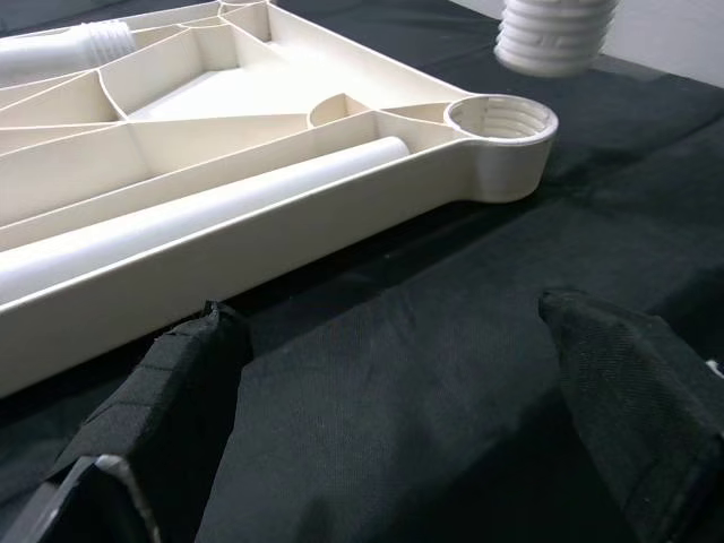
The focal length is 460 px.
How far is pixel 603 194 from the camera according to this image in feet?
0.747

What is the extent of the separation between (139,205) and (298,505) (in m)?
0.139

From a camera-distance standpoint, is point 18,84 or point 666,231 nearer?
point 666,231

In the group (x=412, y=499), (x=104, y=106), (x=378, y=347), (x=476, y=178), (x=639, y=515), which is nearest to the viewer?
(x=639, y=515)

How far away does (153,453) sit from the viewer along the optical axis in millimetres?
62

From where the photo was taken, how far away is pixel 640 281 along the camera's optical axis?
0.603 ft

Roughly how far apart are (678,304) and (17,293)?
0.778ft

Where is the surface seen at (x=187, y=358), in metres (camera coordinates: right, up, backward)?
(-0.028, -0.014, -0.073)

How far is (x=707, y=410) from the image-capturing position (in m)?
0.060

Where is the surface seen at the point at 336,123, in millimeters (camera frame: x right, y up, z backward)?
(-15, 75, -234)

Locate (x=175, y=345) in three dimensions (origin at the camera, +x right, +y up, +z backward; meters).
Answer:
(-0.031, -0.012, -0.076)

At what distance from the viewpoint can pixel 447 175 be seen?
21.1 cm

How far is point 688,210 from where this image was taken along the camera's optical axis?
0.215m

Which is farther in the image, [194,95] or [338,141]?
[194,95]

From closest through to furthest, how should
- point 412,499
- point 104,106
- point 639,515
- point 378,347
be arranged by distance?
1. point 639,515
2. point 412,499
3. point 378,347
4. point 104,106

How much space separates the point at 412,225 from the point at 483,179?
40 mm

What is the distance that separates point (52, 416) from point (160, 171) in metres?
0.137

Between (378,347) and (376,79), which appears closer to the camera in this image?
(378,347)

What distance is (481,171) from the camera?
0.215 m

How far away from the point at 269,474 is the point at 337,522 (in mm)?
26

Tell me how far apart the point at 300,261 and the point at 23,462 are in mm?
116

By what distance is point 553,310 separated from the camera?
0.095 m

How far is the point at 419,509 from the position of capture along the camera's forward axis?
13.0 cm
